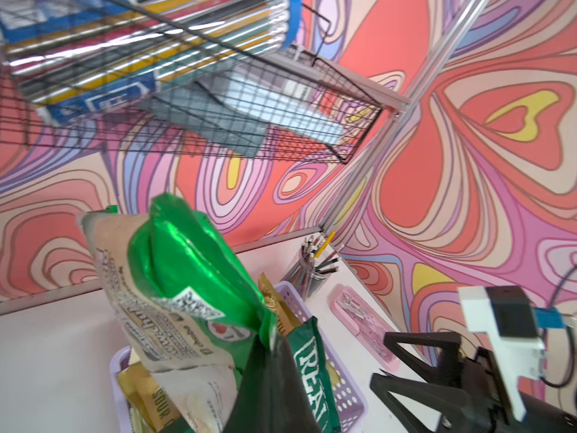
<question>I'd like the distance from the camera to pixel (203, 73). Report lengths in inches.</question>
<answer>7</answer>
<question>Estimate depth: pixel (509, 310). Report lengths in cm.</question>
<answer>21</answer>
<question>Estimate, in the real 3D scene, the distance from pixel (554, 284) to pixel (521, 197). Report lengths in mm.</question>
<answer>176</answer>
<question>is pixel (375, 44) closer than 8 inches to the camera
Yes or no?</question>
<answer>no</answer>
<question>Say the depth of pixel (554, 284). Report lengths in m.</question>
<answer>0.54</answer>
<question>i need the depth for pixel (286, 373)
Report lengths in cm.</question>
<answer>7</answer>
